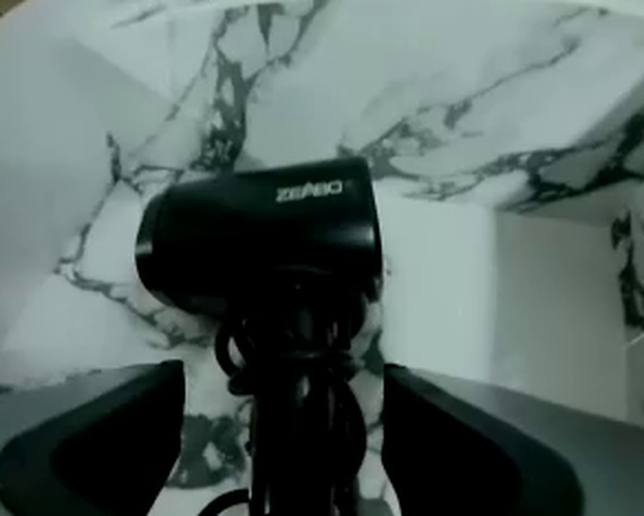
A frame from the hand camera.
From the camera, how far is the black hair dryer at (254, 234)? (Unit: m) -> The depth is 0.134 m.
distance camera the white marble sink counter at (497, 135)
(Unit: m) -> Around 0.149 m.
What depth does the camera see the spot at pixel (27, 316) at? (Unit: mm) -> Approximately 203 mm.
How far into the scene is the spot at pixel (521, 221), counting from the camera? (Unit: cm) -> 19.2 cm.
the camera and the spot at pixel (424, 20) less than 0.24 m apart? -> Yep
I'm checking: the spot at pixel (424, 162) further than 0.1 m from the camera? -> Yep
